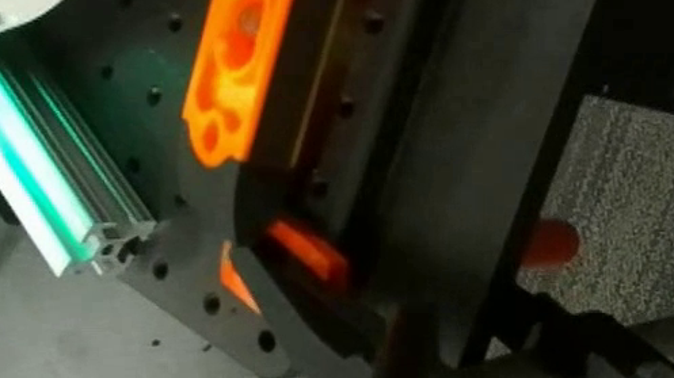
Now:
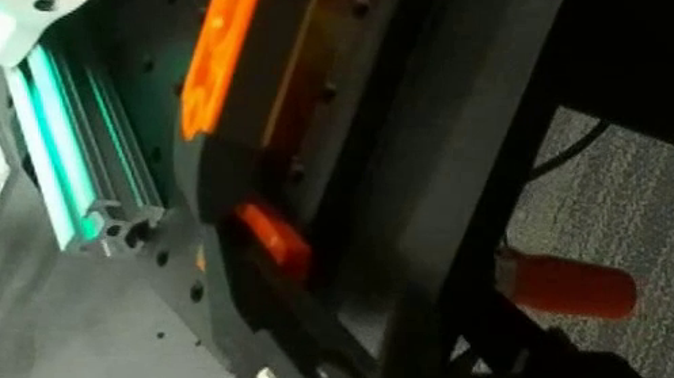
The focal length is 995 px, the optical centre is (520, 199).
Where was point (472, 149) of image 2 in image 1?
[504, 156]
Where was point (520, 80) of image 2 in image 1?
[550, 92]
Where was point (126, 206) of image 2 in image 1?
[121, 225]
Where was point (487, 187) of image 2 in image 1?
[524, 191]
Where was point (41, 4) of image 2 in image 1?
out of view
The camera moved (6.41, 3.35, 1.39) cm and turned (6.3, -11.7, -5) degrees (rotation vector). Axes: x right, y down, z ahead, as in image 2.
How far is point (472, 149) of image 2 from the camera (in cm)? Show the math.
In image 1: (504, 156)
Lens distortion: small
With the camera's turn undone = (504, 156) rotated by (-6.3, 11.7, 5) degrees = (709, 274)
Disparity in x = 709 - 472 = 237 px
Pixels from centre = 709 - 520 = 189 px
Depth = (focal length * move right - pixels from centre * move ahead) / disparity = (995 * 6.41 - 189 * 1.39) / 237 = (6377.95 - 262.71) / 237 = 6115.24 / 237 = 25.8 cm
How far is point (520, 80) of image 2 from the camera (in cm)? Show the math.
In image 1: (550, 92)
Lens distortion: small
With the camera's turn undone = (550, 92) rotated by (-6.3, 11.7, 5) degrees = (761, 213)
Disparity in x = 761 - 520 = 241 px
Pixels from centre = 761 - 520 = 241 px
Depth = (focal length * move right - pixels from centre * move ahead) / disparity = (995 * 6.41 - 241 * 1.39) / 241 = (6377.95 - 334.99) / 241 = 6042.96 / 241 = 25.1 cm
